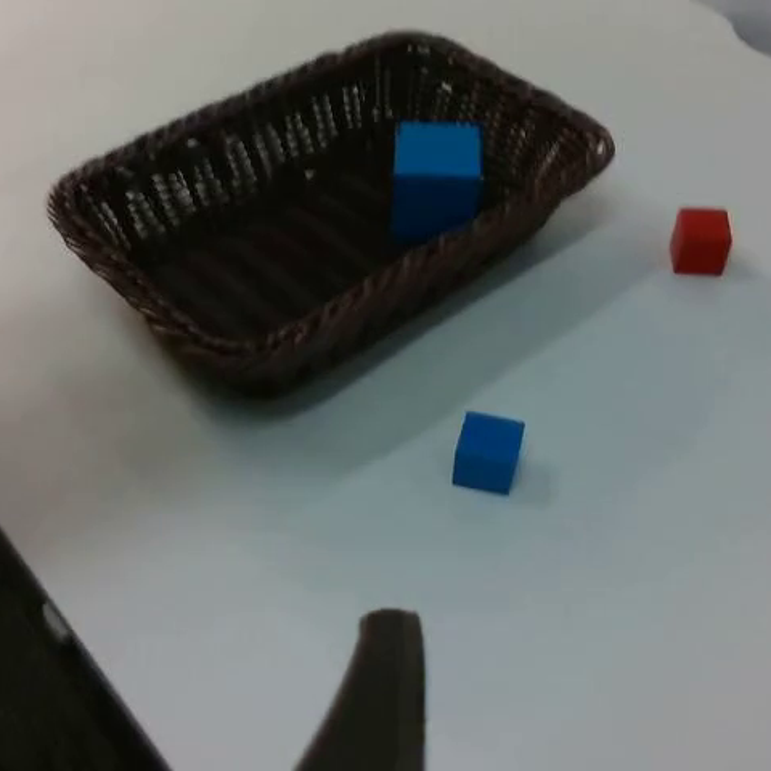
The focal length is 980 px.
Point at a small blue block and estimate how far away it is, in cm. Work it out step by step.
Pixel: (489, 450)
Edges: (480, 490), (495, 416)
Size in the image = √((495 - 480)² + (490 - 416)²) = 76 px
Physical size ≈ 3.7 cm
Depth = focal length · physical size / size in the image = 980 · 3.7 / 76 = 47.7 cm
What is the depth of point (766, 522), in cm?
46.9
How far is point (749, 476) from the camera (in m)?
0.488
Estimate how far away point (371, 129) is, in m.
0.666
